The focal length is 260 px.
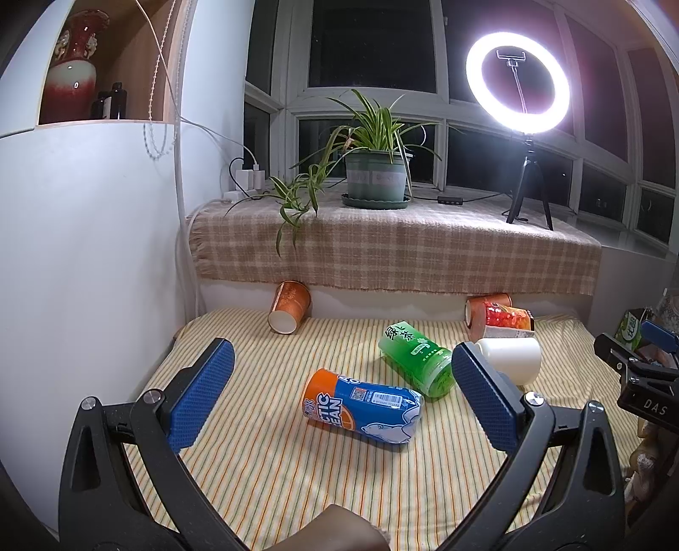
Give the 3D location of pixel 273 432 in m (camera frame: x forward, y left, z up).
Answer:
(0.261, 0.083, -0.197)

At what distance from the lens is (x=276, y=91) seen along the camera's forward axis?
977 mm

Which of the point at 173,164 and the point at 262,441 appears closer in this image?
the point at 262,441

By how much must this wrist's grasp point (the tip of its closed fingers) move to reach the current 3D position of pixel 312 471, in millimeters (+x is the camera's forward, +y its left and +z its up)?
(85, 31, -182)

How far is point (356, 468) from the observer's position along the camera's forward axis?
0.218m

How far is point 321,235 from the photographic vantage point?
0.450m

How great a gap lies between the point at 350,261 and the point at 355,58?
111.5 centimetres

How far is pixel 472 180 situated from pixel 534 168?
74.8cm

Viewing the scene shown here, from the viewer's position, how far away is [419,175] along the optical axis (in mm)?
1158

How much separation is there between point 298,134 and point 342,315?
3.192 feet

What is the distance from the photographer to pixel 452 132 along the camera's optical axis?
3.373 ft

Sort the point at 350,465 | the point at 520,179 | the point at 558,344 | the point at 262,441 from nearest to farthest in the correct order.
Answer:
1. the point at 350,465
2. the point at 262,441
3. the point at 558,344
4. the point at 520,179

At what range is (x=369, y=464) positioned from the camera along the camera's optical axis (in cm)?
22.1

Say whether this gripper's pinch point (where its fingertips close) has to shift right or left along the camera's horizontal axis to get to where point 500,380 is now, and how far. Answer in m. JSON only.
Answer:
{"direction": "right", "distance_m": 0.054}

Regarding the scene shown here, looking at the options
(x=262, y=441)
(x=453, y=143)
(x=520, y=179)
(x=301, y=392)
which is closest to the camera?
(x=262, y=441)

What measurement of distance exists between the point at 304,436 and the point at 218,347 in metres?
0.238

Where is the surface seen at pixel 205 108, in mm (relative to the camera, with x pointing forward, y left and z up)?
(460, 319, 377)

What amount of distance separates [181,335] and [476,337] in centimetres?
55.6

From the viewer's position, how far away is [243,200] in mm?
590

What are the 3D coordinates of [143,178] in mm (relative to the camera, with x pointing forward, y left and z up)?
(331, 342, 157)

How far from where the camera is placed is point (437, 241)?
430 millimetres

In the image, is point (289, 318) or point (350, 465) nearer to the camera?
point (350, 465)

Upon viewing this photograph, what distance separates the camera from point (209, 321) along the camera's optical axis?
0.491 m

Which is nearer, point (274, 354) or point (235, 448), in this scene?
point (235, 448)

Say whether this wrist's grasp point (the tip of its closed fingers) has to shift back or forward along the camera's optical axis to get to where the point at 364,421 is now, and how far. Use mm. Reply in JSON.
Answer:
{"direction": "forward", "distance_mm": 106}

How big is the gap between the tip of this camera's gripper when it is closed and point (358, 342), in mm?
322

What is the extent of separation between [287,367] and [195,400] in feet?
1.073
